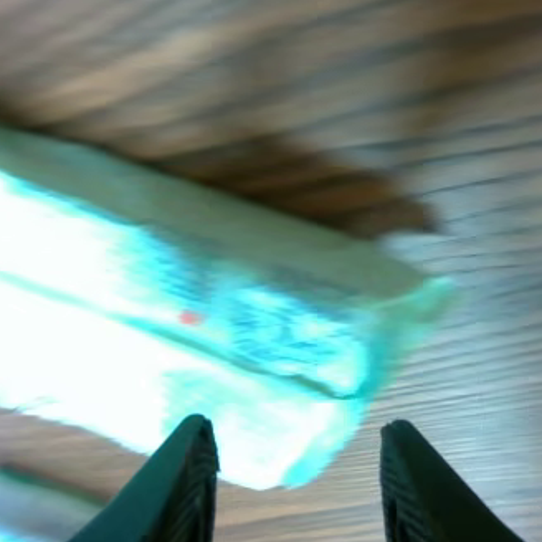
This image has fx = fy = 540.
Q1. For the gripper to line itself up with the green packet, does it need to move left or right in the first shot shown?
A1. left

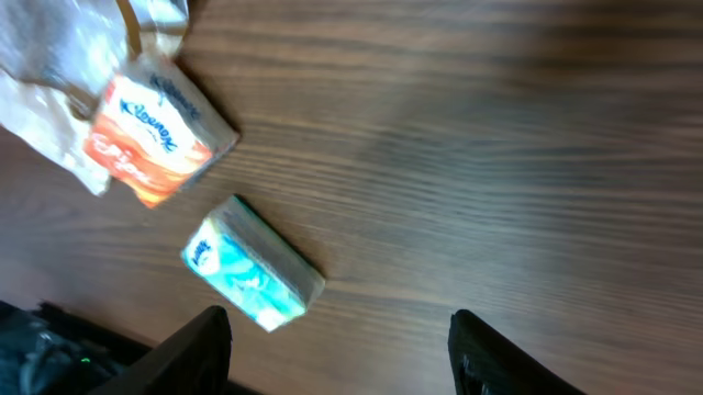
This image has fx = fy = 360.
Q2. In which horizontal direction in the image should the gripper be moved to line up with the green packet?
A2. left

